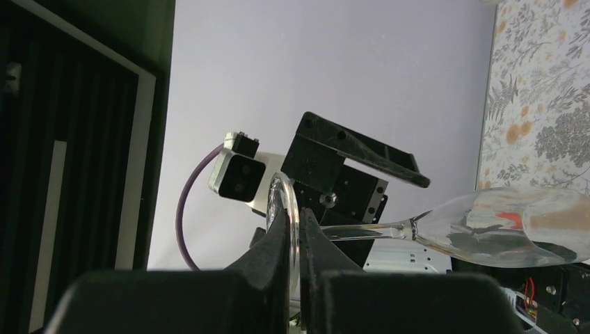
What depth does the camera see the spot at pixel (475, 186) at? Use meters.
0.882
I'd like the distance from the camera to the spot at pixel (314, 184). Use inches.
10.4
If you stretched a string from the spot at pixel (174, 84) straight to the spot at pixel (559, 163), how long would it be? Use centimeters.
98.4
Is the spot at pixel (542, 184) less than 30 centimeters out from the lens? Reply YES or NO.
NO
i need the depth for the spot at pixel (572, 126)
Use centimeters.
50.4
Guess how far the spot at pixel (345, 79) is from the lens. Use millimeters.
908
